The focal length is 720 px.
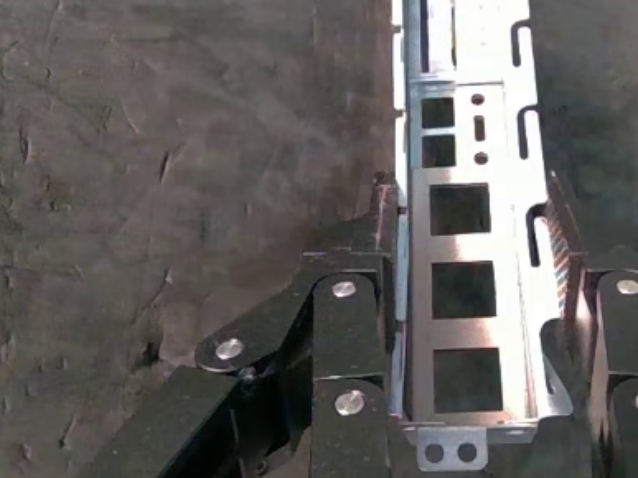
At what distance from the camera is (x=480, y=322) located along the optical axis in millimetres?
153

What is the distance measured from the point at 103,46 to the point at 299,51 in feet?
0.147

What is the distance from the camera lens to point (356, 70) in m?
0.181

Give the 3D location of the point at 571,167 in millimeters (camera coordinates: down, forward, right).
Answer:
(-22, 215, 79)

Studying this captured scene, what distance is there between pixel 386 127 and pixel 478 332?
0.195 ft

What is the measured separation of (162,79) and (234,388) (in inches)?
3.07

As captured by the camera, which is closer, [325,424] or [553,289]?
[325,424]

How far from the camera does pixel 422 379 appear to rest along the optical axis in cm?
15.2

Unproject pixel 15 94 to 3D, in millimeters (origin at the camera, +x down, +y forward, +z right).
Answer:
(-27, 142, -56)

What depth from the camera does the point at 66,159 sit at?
14.4 centimetres

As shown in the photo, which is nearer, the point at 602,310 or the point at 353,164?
the point at 602,310

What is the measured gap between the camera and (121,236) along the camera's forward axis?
0.145 metres

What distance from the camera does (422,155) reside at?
174 mm

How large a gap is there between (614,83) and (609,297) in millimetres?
147

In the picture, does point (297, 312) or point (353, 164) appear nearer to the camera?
point (297, 312)

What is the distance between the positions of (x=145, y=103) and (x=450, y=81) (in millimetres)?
74

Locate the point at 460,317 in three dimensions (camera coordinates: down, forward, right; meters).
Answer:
(0.018, 0.161, 0.032)

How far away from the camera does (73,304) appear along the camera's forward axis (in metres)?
0.139

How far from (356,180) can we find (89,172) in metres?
0.060

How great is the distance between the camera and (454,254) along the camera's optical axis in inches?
6.32

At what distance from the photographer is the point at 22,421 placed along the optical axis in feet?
0.430
